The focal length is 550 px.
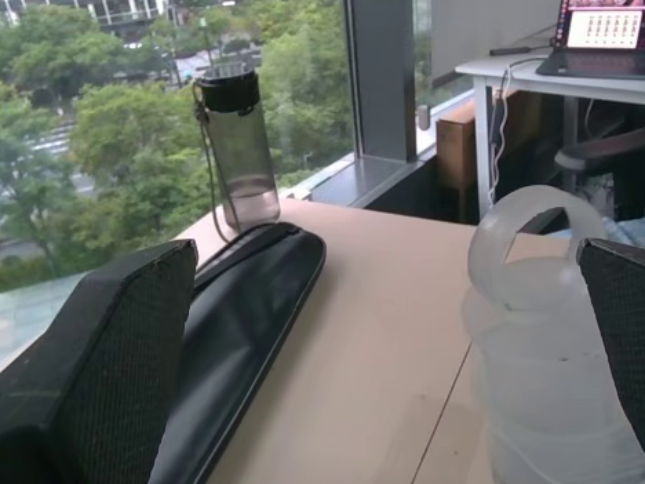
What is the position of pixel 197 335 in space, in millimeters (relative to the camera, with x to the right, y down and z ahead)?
(-99, 75, 450)

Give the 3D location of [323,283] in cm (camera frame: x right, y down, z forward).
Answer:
(0.2, 4.0, 53.9)

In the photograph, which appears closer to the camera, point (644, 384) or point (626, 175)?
point (644, 384)

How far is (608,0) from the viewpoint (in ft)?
4.249

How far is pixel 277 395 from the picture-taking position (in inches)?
16.61

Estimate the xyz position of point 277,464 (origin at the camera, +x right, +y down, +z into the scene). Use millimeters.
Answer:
(-29, 147, 372)

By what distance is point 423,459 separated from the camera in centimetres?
36.5

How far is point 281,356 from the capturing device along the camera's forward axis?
457mm

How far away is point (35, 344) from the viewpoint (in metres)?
0.067

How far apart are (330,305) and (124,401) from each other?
1.450 feet

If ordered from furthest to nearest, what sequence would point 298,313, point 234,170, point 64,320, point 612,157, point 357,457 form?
point 612,157
point 234,170
point 298,313
point 357,457
point 64,320

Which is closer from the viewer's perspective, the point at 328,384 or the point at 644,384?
the point at 644,384

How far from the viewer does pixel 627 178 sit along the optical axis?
34.80 inches

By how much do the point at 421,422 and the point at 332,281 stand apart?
0.602ft

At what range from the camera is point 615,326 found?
0.091 m

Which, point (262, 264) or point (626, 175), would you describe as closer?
point (262, 264)

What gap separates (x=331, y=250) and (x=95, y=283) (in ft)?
1.695

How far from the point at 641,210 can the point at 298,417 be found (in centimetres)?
76.2

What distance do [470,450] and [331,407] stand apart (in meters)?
0.102

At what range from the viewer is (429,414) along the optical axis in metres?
0.397

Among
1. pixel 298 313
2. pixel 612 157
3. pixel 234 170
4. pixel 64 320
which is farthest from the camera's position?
pixel 612 157

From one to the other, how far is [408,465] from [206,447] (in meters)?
0.132

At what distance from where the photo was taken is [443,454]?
367mm
